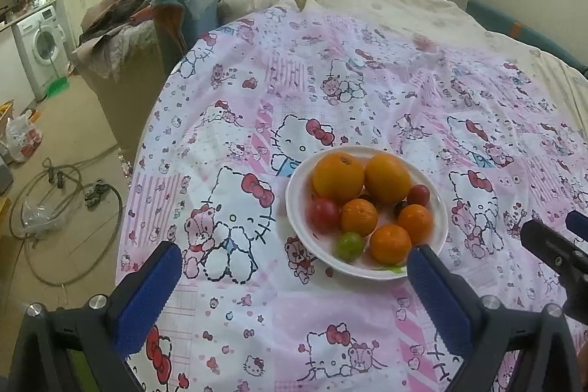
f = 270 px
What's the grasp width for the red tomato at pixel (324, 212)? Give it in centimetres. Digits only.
3.5
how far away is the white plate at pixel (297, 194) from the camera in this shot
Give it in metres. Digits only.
0.307
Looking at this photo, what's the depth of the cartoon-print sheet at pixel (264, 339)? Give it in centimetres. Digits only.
19.4
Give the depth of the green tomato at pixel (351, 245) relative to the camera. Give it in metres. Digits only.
0.253
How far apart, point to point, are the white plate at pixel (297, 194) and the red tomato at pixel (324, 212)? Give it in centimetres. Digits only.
4.0
